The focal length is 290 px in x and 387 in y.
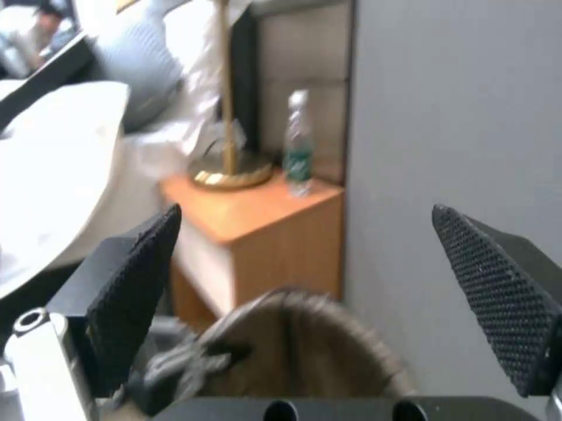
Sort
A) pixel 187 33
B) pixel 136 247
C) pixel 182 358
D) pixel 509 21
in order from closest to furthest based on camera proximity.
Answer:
pixel 136 247 → pixel 182 358 → pixel 509 21 → pixel 187 33

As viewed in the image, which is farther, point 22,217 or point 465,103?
point 22,217

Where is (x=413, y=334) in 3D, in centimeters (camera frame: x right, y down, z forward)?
(29.2, 20.5, 62.5)

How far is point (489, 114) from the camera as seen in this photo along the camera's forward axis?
17.41 inches

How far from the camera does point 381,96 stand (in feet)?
1.908

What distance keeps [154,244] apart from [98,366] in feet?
0.106

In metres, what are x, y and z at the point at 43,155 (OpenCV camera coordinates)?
(-0.521, -0.091, 0.617)

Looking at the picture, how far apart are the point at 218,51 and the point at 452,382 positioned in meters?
0.869

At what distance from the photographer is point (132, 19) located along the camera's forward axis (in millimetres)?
818

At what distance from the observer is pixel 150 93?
2.458 feet

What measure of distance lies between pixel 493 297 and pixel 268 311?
0.927ft

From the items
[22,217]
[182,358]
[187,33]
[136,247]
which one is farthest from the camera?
[187,33]

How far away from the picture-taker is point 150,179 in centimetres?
77.7

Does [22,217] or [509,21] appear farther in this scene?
[22,217]

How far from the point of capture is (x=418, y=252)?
581 millimetres

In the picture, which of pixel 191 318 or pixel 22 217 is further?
pixel 191 318

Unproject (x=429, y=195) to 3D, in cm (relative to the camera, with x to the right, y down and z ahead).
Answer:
(28.4, -2.1, 54.1)

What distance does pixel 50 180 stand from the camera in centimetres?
61.1

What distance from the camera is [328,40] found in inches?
26.23

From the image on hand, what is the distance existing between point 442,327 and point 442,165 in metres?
0.247

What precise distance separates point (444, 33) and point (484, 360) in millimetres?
443

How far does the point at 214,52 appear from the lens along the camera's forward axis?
2.783ft

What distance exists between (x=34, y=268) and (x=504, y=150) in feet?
2.937
